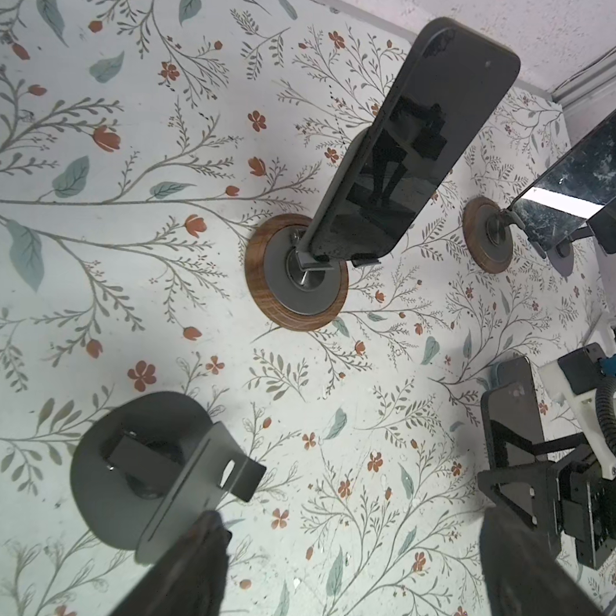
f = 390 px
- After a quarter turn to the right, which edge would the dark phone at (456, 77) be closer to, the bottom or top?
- bottom
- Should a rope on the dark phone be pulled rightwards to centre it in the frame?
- no
